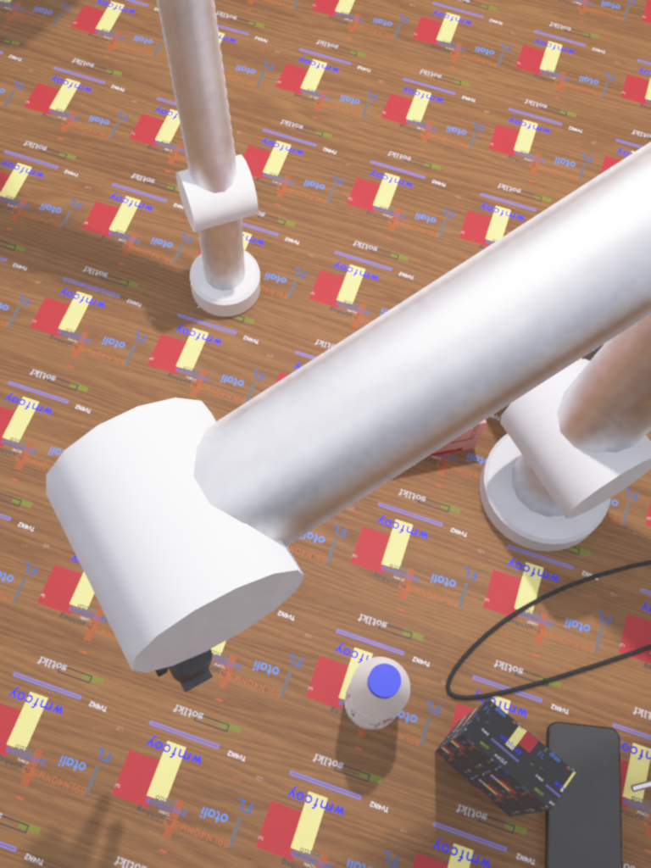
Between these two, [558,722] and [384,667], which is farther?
[558,722]

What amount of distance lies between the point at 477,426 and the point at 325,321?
24.3cm

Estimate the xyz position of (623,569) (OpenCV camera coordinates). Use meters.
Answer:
(0.328, 0.149, 1.071)

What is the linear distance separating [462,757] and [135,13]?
3.542 feet

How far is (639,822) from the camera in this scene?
97.2 cm

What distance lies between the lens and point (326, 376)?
53.2cm

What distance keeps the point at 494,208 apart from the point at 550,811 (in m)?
0.730

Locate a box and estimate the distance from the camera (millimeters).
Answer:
(505, 761), 835 millimeters

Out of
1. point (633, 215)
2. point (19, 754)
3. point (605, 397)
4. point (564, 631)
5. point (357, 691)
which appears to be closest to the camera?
point (633, 215)

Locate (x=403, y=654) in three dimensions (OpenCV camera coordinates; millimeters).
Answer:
(83, 234, 1028)

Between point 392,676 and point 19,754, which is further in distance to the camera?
point 19,754

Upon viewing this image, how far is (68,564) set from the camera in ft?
3.449

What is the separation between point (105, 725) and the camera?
0.987 m

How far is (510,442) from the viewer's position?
1092 mm

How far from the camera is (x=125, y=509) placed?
0.519m

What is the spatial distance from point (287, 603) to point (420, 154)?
2.064 ft

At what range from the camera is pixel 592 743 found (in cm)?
99.2

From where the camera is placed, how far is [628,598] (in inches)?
41.84
